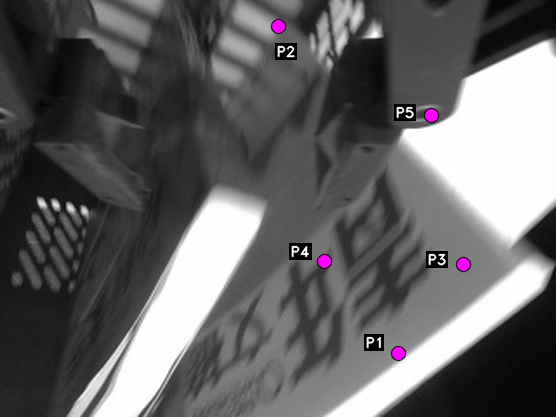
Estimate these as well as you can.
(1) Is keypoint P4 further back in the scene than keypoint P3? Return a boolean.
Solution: true
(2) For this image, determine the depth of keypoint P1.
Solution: 5.2 in, roughly.
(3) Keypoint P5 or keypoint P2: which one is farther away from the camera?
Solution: Probably keypoint P2.
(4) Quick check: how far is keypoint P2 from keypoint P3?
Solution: Around 9.9 in, point to point.
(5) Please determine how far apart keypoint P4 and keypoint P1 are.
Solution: The distance is about 2.1 in.
